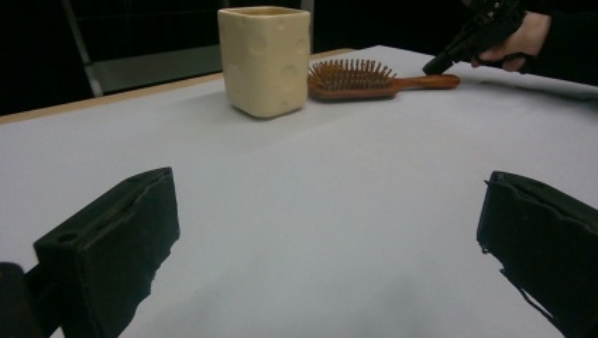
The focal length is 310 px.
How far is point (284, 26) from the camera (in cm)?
31.0
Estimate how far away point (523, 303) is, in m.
0.162
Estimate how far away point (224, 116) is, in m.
0.360
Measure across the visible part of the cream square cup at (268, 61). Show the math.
True size ~ 9.9 cm
Edges: (222, 61), (308, 61)
Size in pixels = 308 - 222 = 86 px
